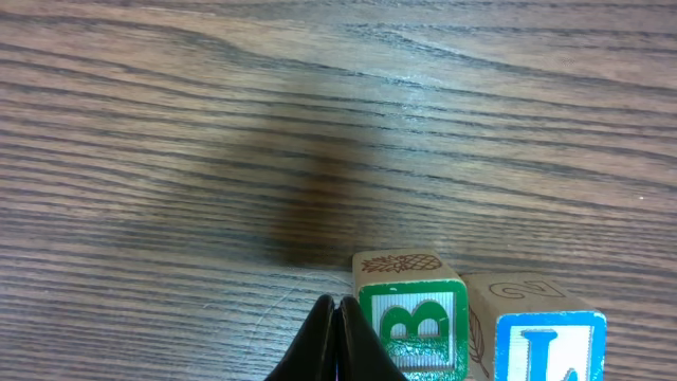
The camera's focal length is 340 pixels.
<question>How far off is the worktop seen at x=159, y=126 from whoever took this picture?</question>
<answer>Around 116 millimeters.</answer>
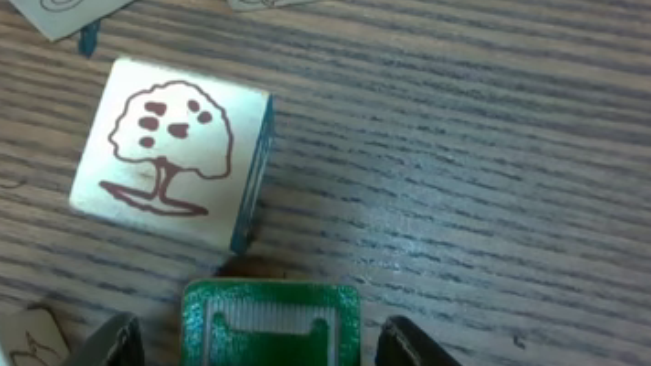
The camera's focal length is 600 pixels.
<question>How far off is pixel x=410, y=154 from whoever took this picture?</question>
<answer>Around 137 millimeters.</answer>
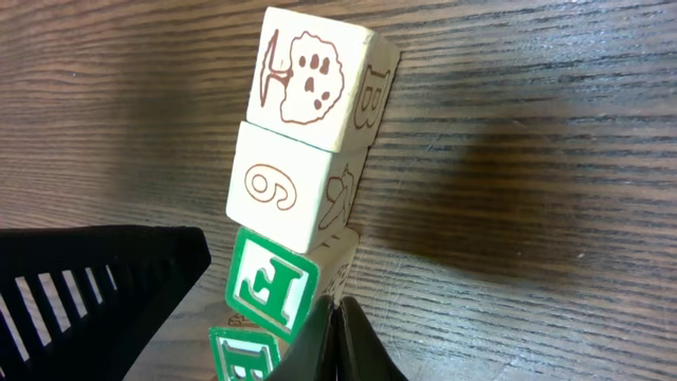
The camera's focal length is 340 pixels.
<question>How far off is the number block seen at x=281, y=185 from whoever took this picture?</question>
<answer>Around 94 millimeters.</answer>
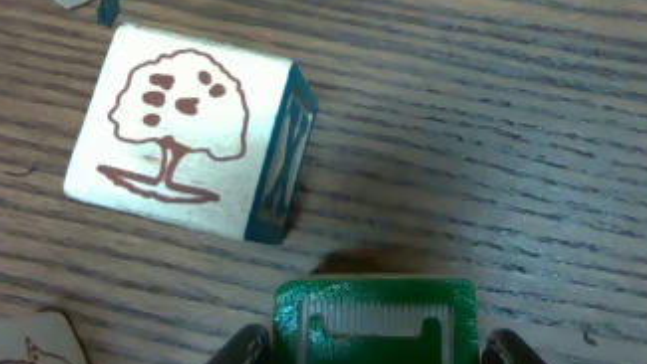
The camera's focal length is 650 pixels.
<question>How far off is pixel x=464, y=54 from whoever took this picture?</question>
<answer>Around 129 millimeters.</answer>
